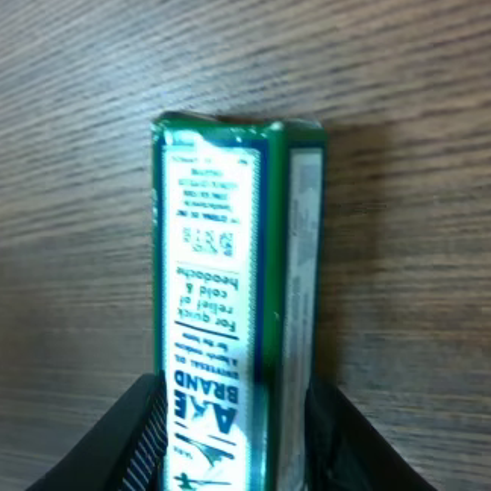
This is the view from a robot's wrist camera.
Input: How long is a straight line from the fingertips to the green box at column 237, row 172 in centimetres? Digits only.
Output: 4.4
